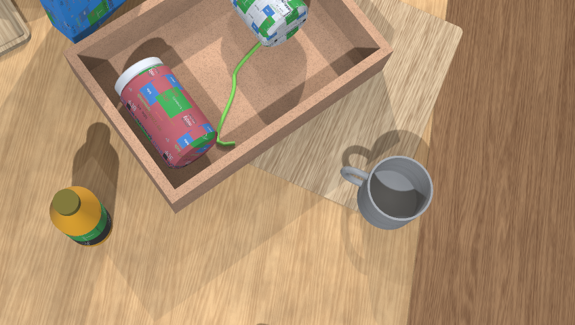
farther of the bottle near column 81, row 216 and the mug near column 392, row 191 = the mug
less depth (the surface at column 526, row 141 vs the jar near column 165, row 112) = the jar near column 165, row 112
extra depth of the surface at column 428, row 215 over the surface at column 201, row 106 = 35.5in
